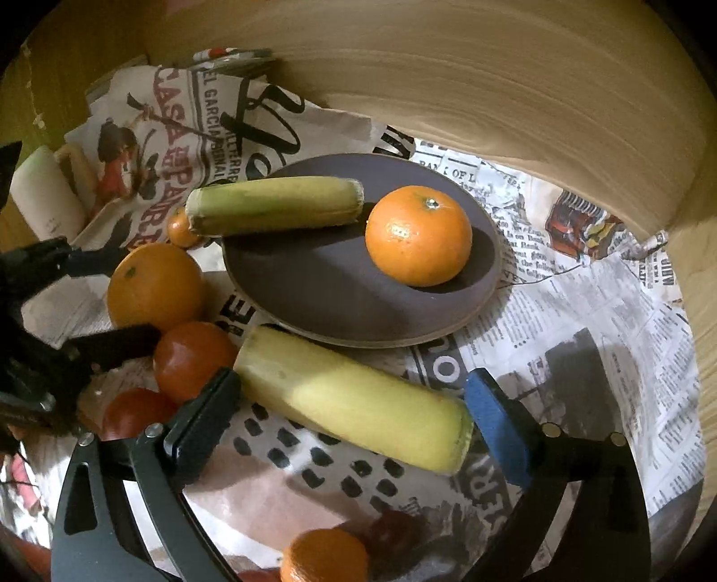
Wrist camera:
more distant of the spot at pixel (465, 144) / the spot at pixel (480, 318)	the spot at pixel (465, 144)
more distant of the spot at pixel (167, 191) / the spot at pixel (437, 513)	the spot at pixel (167, 191)
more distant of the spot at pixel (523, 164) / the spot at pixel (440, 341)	the spot at pixel (523, 164)
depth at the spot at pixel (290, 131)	23.8 cm
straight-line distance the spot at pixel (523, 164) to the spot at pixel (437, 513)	30.7 cm
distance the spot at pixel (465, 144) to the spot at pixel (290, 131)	18.1 cm
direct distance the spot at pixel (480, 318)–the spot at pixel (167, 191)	33.0 cm
